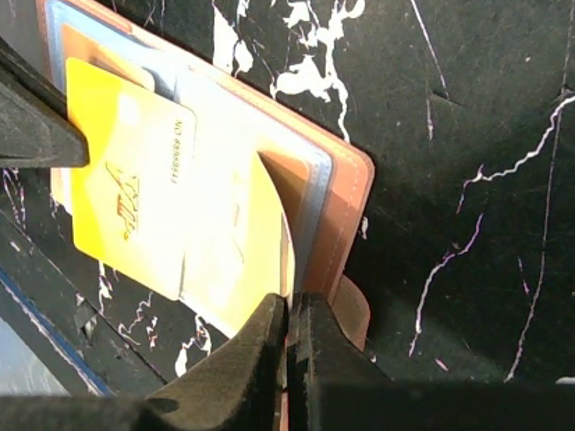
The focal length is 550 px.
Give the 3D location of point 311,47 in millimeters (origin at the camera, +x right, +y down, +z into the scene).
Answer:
(6, -44, 147)

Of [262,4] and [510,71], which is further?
[262,4]

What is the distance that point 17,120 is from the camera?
197 millimetres

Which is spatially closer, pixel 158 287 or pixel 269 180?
pixel 269 180

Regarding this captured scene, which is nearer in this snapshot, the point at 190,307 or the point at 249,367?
the point at 249,367

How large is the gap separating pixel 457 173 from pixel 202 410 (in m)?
0.087

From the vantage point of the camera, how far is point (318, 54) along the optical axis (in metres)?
0.146

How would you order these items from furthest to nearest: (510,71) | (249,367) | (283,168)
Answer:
(283,168), (510,71), (249,367)

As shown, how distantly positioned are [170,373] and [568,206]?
0.218m

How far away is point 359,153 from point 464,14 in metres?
0.044

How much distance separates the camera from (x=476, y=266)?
0.136m

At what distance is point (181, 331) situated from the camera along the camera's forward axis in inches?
9.96

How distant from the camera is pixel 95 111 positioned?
196mm

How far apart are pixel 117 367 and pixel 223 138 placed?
211 mm

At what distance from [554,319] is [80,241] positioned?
18.4cm

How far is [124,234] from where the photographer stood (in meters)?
0.217

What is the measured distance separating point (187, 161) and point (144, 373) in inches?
6.54

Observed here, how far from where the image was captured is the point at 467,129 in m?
0.125

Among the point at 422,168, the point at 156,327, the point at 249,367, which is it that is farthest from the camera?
the point at 156,327

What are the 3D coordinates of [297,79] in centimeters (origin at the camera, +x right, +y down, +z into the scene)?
(0.3, -3.8, 15.4)

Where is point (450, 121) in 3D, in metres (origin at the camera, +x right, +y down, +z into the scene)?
(0.038, -0.022, 0.127)

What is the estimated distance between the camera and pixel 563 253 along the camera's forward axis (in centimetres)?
11.9

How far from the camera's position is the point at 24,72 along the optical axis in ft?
0.647
